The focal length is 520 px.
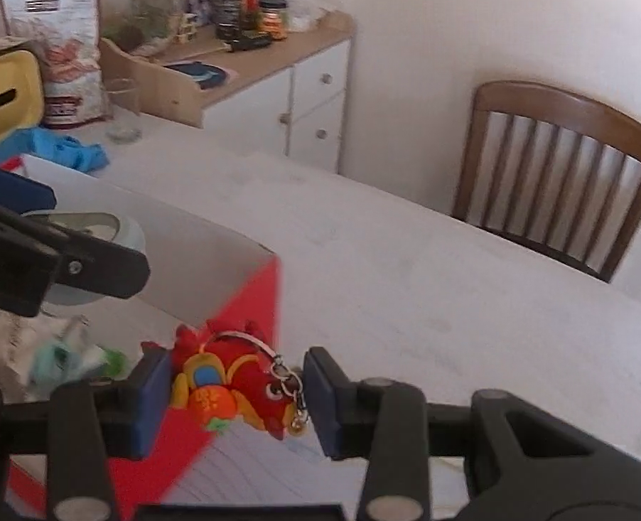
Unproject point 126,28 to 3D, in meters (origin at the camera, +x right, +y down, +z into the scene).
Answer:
(-0.344, -0.425, 0.855)

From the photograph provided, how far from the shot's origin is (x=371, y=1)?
1.15 meters

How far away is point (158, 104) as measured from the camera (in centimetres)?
77.1

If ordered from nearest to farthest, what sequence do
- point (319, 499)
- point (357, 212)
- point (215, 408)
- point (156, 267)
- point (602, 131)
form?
point (215, 408) → point (319, 499) → point (156, 267) → point (357, 212) → point (602, 131)

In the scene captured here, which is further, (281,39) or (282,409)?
(281,39)

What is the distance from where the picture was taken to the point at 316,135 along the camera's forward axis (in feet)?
3.98

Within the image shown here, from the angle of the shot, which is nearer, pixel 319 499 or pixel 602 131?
pixel 319 499

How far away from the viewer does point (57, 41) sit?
639 millimetres

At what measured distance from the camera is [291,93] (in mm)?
1021

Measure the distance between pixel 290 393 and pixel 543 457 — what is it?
78mm

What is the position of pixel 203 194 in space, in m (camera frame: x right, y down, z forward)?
(-0.137, -0.078, 0.609)

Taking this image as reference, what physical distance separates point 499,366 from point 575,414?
84 mm

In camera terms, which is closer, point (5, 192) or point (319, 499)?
point (5, 192)

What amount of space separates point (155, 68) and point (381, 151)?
28.75 inches

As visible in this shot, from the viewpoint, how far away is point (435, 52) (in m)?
1.15

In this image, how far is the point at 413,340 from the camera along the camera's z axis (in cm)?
46.1

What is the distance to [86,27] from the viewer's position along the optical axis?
638mm

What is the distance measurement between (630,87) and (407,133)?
1.886 ft

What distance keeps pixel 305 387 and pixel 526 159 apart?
1127 mm

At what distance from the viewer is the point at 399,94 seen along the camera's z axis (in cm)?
125.1

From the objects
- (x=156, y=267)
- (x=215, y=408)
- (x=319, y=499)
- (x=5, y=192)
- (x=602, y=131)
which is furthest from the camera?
(x=602, y=131)

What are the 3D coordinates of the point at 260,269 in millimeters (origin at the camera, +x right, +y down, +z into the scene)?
(-38, 5, 338)

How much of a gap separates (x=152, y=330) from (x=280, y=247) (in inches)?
6.66
